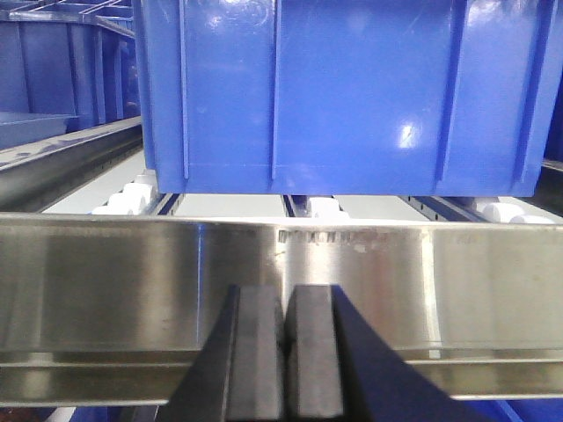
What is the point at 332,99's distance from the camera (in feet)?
1.051

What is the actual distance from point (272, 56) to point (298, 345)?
0.829ft

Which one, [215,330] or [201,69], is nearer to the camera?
[215,330]

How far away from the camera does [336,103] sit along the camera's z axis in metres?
0.322

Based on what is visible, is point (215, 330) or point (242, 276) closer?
point (215, 330)

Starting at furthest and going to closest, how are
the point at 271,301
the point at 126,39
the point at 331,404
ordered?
the point at 126,39 > the point at 271,301 > the point at 331,404

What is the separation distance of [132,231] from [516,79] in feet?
0.973

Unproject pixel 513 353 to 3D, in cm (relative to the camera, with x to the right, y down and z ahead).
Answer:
(12.6, 8.6, 24.0)

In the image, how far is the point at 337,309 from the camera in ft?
0.332

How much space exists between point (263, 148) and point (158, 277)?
0.510ft

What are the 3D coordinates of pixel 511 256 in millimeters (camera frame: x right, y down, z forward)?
(121, 31, 231)

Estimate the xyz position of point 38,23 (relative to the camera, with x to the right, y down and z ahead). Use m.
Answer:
(-0.337, -0.242, 0.617)

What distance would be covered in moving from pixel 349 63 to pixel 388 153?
81 millimetres

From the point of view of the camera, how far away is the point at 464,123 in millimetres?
343

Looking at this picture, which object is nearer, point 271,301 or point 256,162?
point 271,301

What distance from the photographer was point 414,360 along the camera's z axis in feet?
0.771

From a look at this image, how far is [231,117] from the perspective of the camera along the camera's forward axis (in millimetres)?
329

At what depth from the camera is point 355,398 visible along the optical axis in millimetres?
74

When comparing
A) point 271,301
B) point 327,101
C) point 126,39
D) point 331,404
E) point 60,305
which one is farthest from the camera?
point 126,39

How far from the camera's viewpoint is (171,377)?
0.230 metres

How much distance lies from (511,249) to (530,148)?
16.7 centimetres

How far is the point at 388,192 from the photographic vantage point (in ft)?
1.161

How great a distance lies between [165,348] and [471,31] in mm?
288
